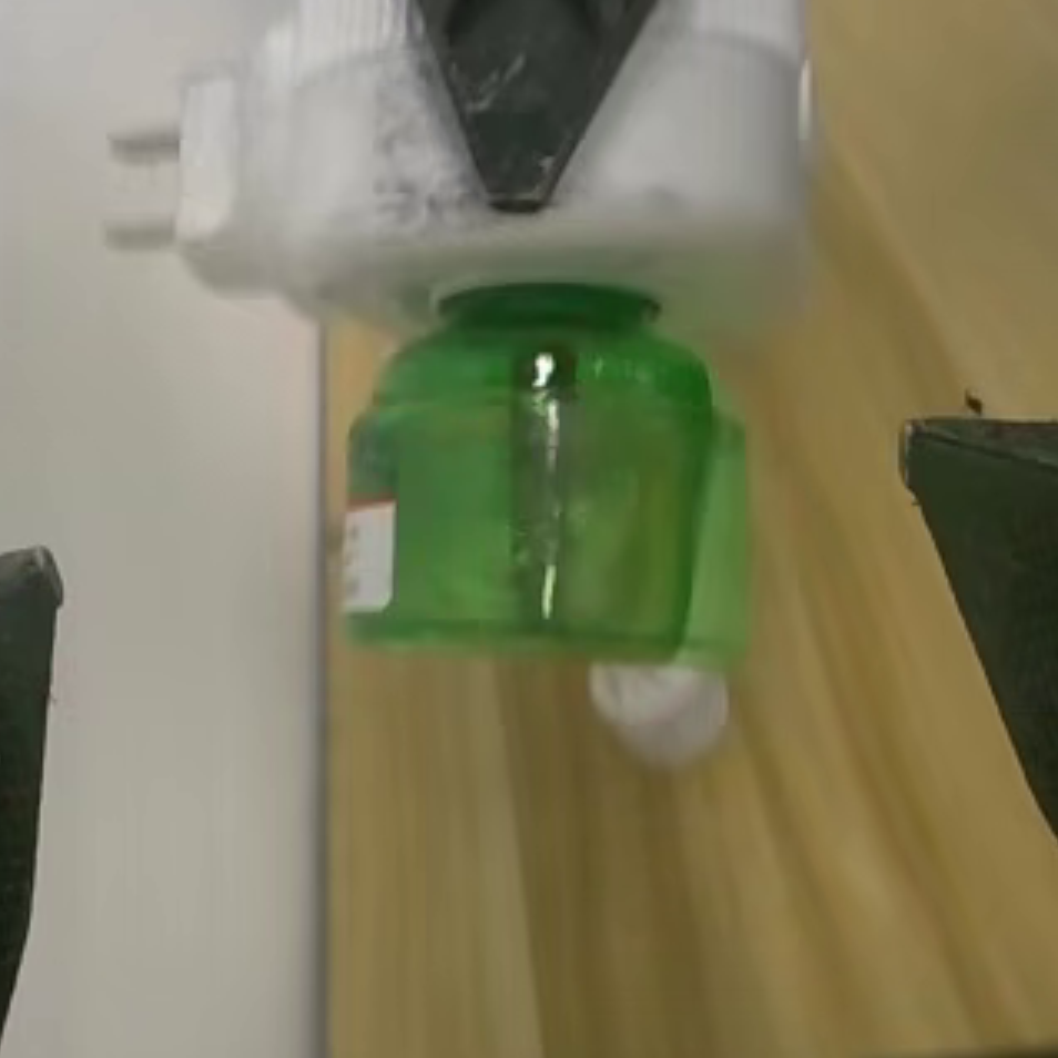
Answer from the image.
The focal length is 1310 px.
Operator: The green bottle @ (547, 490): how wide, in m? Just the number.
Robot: 0.033
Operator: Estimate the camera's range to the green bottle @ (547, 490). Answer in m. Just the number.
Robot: 0.109
